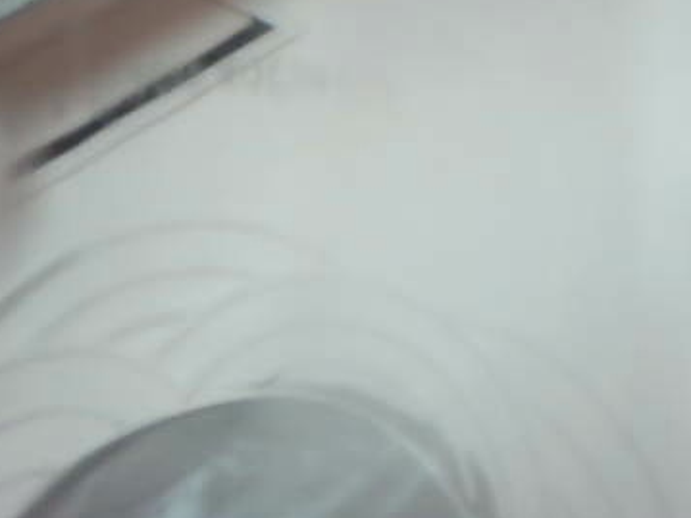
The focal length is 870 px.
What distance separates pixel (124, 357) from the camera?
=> About 11.5 in
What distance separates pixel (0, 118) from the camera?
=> About 15.8 in
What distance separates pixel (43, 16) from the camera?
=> About 18.3 in
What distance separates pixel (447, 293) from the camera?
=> About 11.5 in
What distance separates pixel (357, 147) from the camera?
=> About 13.9 in
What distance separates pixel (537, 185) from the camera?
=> About 12.7 in
